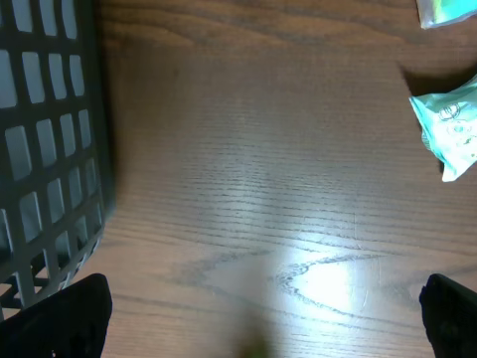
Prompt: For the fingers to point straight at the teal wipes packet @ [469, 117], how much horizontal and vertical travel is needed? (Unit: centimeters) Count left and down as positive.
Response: [-13.9, -1.5]

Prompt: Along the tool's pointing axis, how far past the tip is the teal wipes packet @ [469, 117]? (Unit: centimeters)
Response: 14.1

